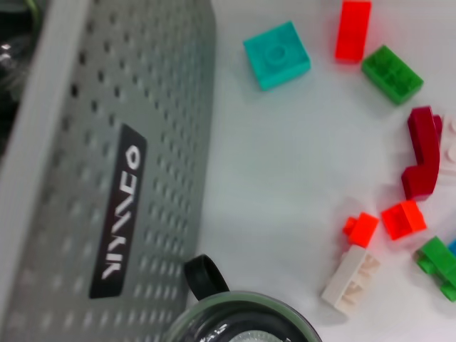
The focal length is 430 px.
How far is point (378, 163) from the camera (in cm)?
23.5
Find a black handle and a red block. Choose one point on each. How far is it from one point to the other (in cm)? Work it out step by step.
Black handle: pixel (201, 277), depth ≈ 20.1 cm
Red block: pixel (353, 30), depth ≈ 24.8 cm
Gap in the image plane ≈ 15.4 cm
Depth gap = 24.8 - 20.1 = 4.7 cm
Distance = sqrt(gap in the image plane^2 + depth gap^2) = sqrt(15.4^2 + 4.7^2) = 16.1 cm
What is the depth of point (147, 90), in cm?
16.6
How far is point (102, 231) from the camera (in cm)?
13.8
